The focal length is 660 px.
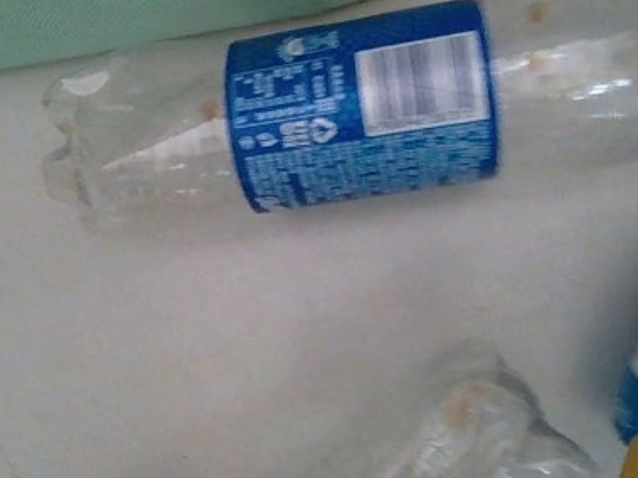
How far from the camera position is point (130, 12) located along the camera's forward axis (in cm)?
22.4

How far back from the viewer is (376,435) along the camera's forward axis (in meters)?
0.192

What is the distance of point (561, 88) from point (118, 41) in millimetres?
160

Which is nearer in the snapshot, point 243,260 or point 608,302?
point 608,302

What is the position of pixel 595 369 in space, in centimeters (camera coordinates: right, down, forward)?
(9.2, 4.4, 22.8)

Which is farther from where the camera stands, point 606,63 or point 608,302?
point 608,302

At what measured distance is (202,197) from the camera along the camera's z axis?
0.670ft

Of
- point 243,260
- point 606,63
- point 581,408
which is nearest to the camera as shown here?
point 606,63

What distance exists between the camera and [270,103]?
0.620 feet

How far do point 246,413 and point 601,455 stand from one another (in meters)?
0.123

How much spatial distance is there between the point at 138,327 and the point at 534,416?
0.483 feet

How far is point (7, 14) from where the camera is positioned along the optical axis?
0.215m

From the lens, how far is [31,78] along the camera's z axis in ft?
0.878

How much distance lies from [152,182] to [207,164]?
0.063 feet

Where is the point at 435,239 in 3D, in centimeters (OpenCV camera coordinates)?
(4.1, 0.0, 23.9)

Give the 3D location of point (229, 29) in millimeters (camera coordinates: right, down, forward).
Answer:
(-35, -81, 252)

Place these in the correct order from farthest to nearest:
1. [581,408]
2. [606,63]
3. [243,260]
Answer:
[243,260] → [581,408] → [606,63]

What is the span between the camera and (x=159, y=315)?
0.254 m

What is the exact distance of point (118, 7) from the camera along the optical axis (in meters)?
0.220

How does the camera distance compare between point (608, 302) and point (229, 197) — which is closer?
point (229, 197)

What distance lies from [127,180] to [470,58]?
0.107 meters

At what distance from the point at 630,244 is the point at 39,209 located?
0.222 metres

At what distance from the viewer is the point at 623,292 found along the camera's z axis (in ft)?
0.749
